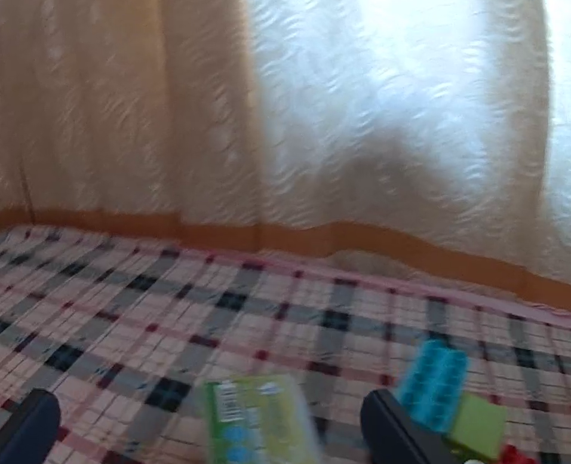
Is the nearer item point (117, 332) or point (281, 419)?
point (281, 419)

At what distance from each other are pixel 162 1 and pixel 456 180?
29.3cm

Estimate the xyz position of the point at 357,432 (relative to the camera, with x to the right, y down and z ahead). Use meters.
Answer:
(0.045, 0.107, 0.178)

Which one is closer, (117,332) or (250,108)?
(117,332)

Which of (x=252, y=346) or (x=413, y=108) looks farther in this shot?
(x=413, y=108)

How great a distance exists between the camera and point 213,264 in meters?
0.334

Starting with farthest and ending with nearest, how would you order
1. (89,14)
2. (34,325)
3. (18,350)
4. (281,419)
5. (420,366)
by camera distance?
(89,14) → (34,325) → (18,350) → (420,366) → (281,419)

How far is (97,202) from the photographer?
381mm

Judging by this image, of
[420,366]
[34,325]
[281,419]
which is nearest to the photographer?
[281,419]

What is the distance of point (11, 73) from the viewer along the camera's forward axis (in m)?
0.314

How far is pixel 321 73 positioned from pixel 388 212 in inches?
5.69

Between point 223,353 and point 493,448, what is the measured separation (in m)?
0.177

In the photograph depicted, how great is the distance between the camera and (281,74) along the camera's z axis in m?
0.275

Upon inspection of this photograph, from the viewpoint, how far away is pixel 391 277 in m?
0.363

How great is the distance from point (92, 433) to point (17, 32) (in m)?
0.424

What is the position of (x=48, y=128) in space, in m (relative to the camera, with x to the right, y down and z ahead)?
(-0.259, -0.130, 0.341)

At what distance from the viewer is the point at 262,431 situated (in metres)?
0.144

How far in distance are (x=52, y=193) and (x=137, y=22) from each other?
0.770 ft

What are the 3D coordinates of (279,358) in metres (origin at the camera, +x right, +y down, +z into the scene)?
(-0.002, 0.082, 0.230)

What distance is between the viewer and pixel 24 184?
1.265ft

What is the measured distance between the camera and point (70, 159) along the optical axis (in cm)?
35.8

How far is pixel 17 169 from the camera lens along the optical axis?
1.231 ft

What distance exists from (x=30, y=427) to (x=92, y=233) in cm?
36.1
